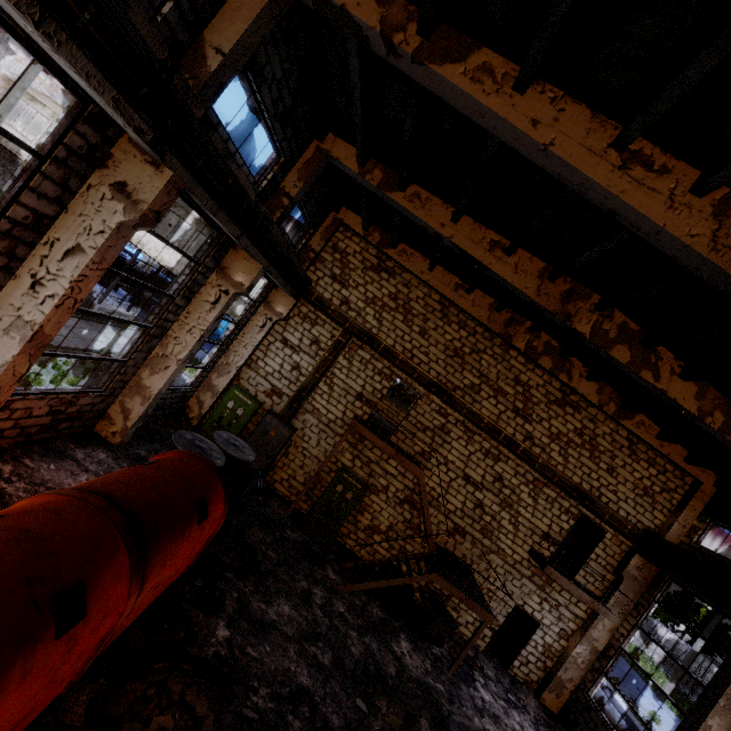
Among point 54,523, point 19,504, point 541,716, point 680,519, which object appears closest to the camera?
point 54,523

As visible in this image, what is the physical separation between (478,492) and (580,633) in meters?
6.31

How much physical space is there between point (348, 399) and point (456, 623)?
28.7 feet

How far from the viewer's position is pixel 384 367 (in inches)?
574

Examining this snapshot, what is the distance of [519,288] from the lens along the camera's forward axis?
389 inches

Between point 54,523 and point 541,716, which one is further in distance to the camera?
point 541,716

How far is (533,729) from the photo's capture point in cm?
1159

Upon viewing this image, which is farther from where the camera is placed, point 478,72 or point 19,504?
point 478,72

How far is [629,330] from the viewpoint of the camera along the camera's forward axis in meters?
9.77

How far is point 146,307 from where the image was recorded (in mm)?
28156

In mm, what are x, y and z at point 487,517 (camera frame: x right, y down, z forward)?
(4730, 5929, 14211)

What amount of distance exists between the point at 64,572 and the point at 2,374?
3.47 m

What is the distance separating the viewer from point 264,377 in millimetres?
14688

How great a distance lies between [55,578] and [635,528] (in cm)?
1742

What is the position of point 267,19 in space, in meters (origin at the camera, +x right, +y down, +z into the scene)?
(-1.58, -5.59, 5.91)

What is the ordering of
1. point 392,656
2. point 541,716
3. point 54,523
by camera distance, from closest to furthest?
point 54,523
point 392,656
point 541,716

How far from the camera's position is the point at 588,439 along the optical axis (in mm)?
14258

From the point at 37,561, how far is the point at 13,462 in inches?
201

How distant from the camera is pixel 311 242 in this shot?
570 inches

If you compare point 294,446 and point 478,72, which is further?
point 294,446

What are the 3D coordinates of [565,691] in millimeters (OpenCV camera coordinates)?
(7382, 12010, 13461)

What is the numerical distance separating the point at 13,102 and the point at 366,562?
61.0 ft

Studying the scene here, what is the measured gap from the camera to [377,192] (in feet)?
34.0
